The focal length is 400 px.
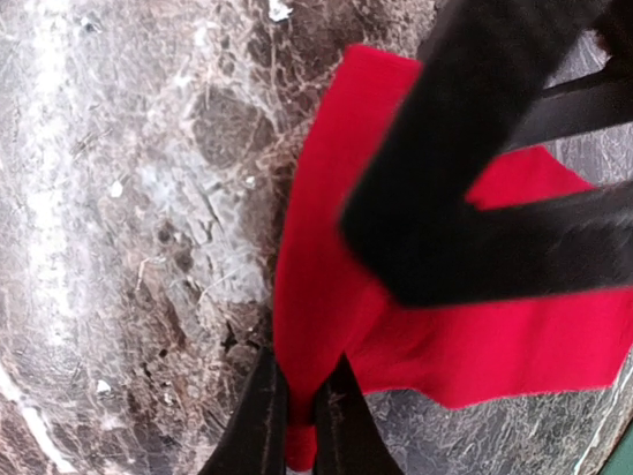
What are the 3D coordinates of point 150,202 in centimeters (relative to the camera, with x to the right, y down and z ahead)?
(-3.4, -0.7, 7.6)

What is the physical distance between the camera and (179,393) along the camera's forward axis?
0.286 ft

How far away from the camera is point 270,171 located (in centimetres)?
8.2

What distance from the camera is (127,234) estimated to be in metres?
0.076

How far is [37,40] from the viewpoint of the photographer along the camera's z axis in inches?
2.35

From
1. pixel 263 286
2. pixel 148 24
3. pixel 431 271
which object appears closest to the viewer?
pixel 431 271

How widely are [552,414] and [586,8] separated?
176 mm

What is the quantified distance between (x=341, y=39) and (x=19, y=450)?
0.135 metres

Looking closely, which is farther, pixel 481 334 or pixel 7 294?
pixel 481 334

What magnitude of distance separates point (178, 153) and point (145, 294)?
3.1cm

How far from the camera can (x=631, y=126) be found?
0.121m

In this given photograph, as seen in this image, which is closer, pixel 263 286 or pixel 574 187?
pixel 263 286

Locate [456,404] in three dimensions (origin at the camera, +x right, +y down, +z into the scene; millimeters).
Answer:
(45, 54, 115)

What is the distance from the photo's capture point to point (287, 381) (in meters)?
0.068

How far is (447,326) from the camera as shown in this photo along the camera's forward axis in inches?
3.89

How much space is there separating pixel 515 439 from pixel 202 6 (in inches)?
7.27

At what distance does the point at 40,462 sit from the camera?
79 millimetres

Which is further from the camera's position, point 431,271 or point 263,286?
point 263,286

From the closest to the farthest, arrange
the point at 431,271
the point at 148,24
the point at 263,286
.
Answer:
the point at 431,271
the point at 148,24
the point at 263,286

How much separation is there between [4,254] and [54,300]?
0.016 metres

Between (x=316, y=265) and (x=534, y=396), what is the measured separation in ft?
0.396

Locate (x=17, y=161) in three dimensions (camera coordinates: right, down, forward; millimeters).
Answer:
(-62, -15, 64)

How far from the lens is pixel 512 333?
0.110m
